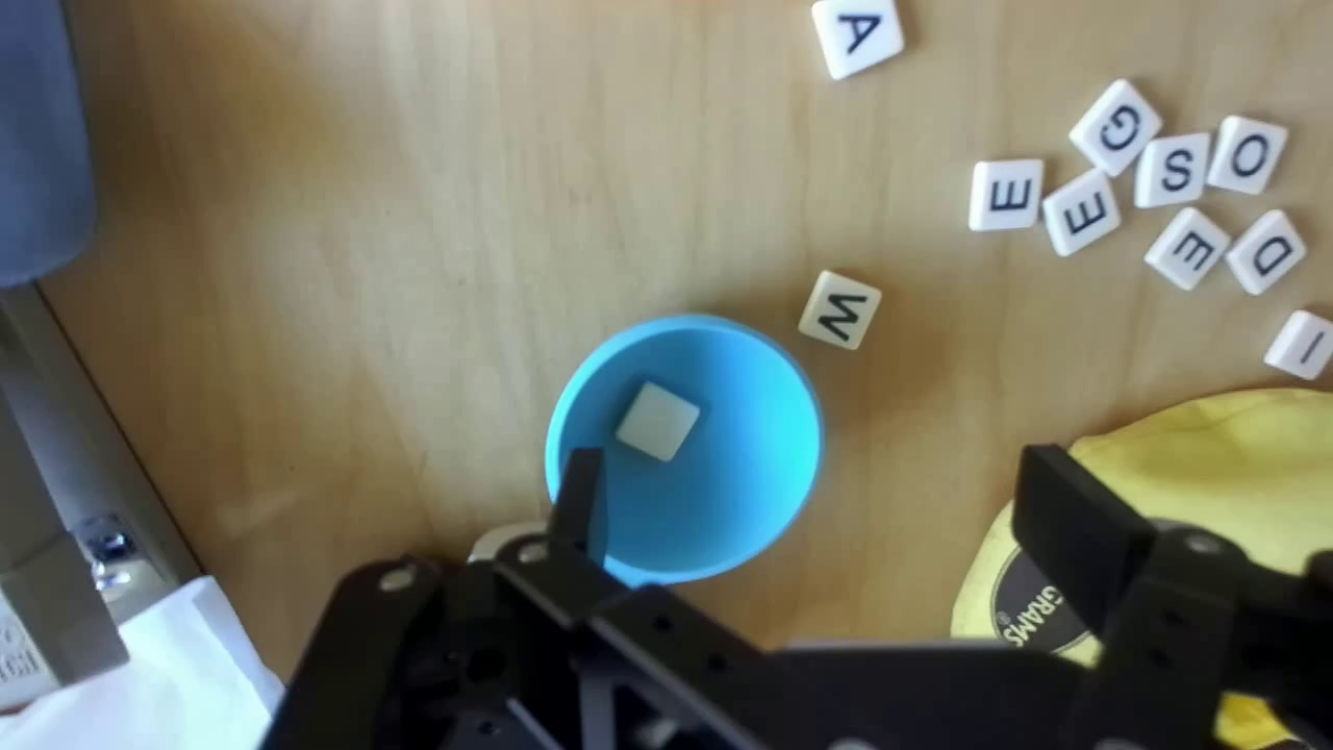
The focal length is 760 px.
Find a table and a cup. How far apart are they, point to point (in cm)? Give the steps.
Table: at (354, 250), depth ≈ 19.8 cm
Cup: at (729, 458), depth ≈ 21.7 cm
Gap in the image plane ≈ 11.3 cm
Depth gap = 21.7 − 19.8 = 1.9 cm
Distance = √(gap in the image plane² + depth gap²) = √(11.3² + 1.9²) = 11.5 cm
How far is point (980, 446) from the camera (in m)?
0.239
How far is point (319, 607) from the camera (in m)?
0.233
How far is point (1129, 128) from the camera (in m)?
0.206
